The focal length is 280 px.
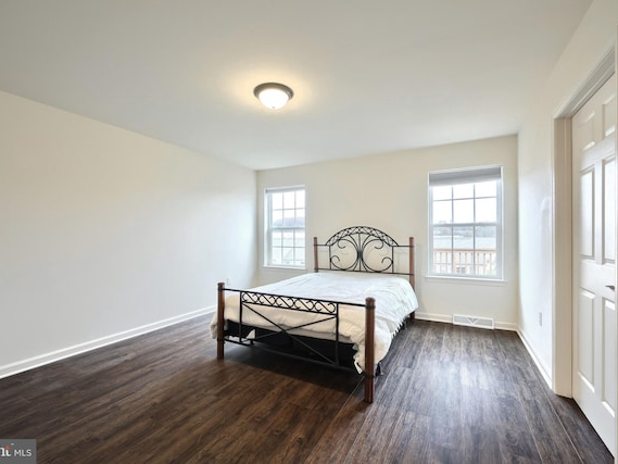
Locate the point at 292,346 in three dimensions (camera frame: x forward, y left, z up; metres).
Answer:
(2.59, 0.15, -1.04)

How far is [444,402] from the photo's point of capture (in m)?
2.01

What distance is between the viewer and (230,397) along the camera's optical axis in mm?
2083

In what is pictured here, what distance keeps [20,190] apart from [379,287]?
3.50 m

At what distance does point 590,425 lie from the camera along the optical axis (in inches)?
68.1

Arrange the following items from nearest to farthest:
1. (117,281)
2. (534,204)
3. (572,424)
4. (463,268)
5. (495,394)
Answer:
(572,424)
(495,394)
(534,204)
(117,281)
(463,268)

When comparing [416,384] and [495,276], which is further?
[495,276]

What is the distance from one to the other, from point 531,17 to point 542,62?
56 centimetres

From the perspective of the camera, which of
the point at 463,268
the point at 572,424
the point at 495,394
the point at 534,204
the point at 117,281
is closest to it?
the point at 572,424

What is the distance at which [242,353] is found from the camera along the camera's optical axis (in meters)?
2.85

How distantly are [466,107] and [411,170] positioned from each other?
1.39 metres

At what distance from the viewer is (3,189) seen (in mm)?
2397

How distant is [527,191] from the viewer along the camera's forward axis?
9.47 ft

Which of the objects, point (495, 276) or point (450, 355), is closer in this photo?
point (450, 355)

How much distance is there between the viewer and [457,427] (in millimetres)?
1749

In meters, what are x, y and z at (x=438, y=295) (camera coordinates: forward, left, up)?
(3.86, -1.76, -0.85)

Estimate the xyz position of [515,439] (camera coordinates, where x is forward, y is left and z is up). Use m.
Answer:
(1.64, -1.19, -1.20)

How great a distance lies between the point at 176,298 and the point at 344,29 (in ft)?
11.8

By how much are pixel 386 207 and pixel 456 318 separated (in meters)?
1.77

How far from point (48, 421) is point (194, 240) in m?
2.53

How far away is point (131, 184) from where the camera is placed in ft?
10.9

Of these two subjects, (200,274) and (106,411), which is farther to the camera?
(200,274)

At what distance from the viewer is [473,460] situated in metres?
1.49
